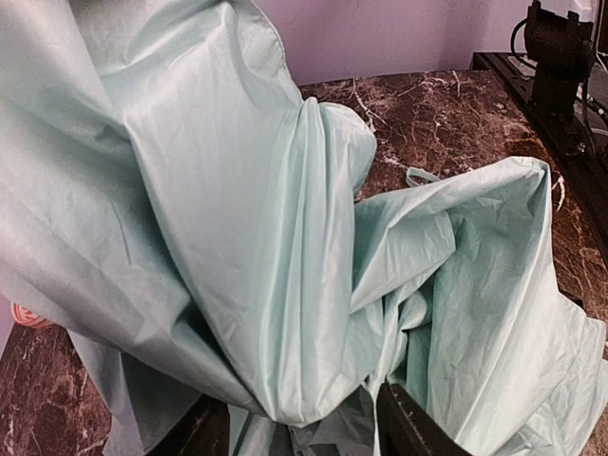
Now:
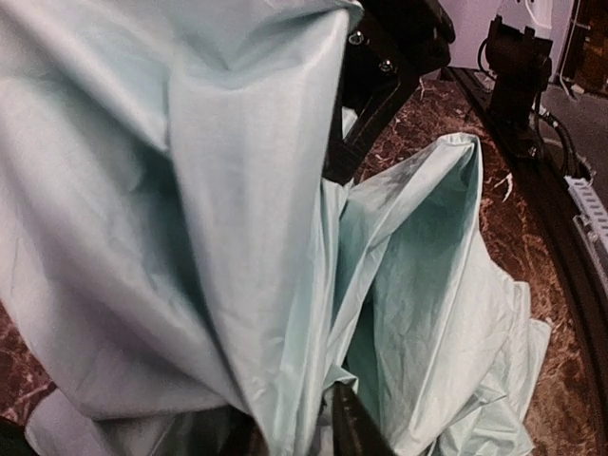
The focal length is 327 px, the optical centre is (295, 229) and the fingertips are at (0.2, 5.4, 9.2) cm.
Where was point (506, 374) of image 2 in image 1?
[567, 414]
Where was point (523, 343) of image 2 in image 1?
[590, 385]
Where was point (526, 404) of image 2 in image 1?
[581, 446]
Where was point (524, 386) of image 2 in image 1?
[582, 430]
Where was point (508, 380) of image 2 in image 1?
[568, 420]
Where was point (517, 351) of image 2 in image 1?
[582, 392]
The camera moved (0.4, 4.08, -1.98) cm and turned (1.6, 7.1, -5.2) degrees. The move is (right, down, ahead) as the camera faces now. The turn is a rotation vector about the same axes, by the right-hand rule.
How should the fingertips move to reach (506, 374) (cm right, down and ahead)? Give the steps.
Match in image 1: (567, 414)
Lens distortion: too large to triangulate
Depth by eye ≈ 17.1 cm
Right of the camera ≈ 14.1 cm
Down from the camera ≈ 9.7 cm
From the fingertips = (right, down, depth) - fingertips = (14.1, 9.7, 17.1) - (0.2, 5.4, 9.2) = (13.9, 4.3, 7.9) cm
Is that point where the fingertips would close? no
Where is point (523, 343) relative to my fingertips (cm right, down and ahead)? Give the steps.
Match in image 1: (590, 385)
Lens distortion: too large to triangulate
Depth by eye ≈ 18.4 cm
Right of the camera ≈ 16.3 cm
Down from the camera ≈ 8.2 cm
From the fingertips = (right, down, depth) - fingertips = (16.3, 8.2, 18.4) - (0.2, 5.4, 9.2) = (16.1, 2.8, 9.2) cm
Is that point where the fingertips would close? no
